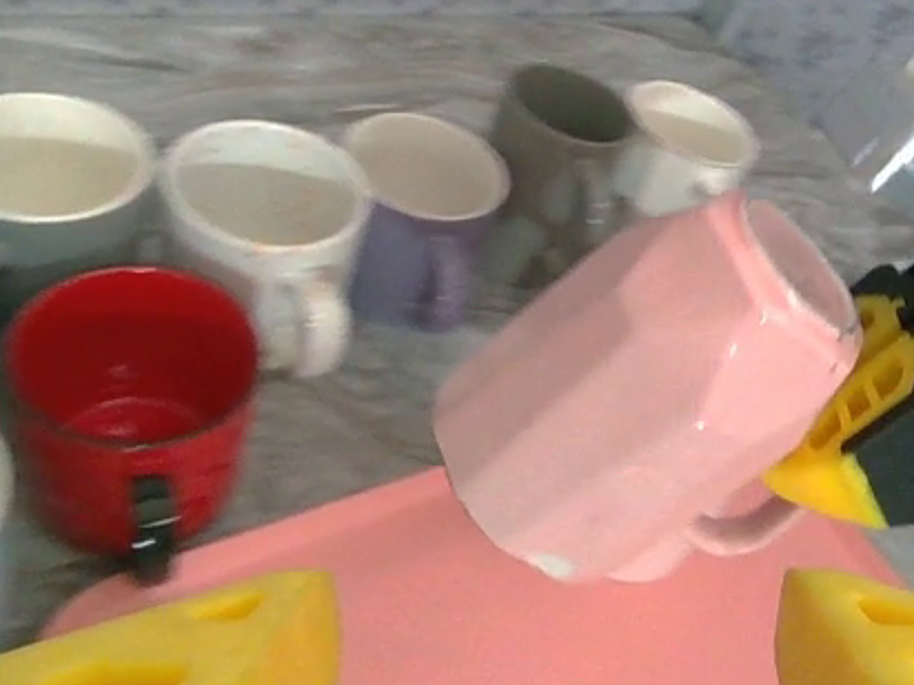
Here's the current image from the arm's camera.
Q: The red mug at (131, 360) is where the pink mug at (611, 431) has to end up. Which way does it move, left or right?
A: left
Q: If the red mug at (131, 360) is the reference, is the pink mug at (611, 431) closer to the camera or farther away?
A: closer
